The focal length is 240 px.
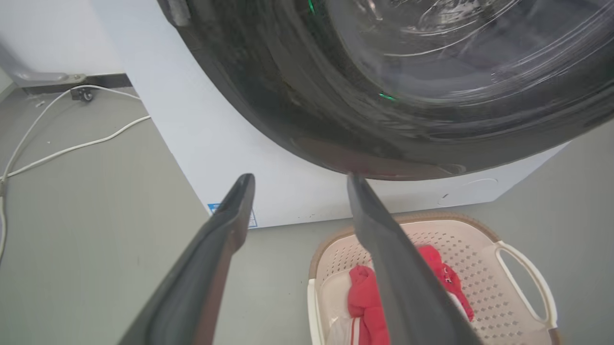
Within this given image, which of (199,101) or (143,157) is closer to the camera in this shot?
(199,101)

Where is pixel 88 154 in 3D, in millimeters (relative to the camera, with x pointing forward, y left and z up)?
(660, 628, 30)

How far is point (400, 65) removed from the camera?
0.247 m

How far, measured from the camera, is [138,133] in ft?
2.344

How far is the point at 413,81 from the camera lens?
0.252 metres

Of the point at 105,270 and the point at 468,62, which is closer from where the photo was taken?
the point at 468,62

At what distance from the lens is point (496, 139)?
0.278 metres

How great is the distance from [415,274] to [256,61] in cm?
17.2

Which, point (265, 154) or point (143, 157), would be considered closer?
point (265, 154)

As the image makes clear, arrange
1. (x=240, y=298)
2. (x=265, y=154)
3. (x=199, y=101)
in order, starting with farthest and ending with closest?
(x=240, y=298)
(x=265, y=154)
(x=199, y=101)

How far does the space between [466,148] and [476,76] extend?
83mm

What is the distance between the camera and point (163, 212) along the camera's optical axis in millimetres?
546

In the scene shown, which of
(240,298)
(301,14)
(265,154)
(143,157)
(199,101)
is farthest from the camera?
(143,157)

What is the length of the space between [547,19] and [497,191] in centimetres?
38.0

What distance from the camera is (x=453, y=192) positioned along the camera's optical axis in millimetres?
475

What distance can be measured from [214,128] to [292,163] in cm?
11.3

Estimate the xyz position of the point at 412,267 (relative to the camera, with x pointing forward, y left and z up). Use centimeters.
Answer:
(6.0, -2.7, -2.7)

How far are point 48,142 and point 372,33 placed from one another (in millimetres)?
976

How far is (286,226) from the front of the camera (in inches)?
20.68

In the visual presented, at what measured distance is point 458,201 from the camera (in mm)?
517

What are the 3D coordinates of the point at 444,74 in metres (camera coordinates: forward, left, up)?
(0.257, -0.153, 0.100)

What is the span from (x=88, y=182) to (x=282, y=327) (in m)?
0.611

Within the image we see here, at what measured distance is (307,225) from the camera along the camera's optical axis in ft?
1.726
